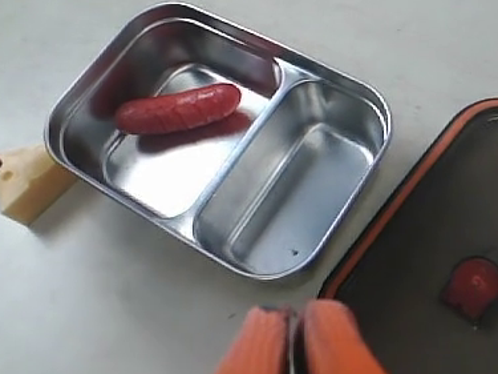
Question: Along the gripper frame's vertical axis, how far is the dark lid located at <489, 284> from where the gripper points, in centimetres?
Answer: It's 12.8cm down in the gripper's frame.

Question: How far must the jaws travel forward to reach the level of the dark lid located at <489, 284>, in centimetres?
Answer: The dark lid located at <489, 284>: 24.9cm.

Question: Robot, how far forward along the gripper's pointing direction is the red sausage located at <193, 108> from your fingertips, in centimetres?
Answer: Estimated 37.0cm.

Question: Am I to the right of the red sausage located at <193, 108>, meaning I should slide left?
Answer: yes

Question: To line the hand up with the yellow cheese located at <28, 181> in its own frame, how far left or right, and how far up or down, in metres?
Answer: Shift 0.190m to the left and 0.096m down.

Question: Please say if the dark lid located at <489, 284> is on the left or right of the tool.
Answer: Right, judging by the image.

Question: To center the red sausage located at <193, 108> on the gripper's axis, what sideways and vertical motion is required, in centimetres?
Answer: Shift 7.4cm to the left and 4.9cm down.

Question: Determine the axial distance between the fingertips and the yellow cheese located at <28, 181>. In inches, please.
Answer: Roughly 13.4in.

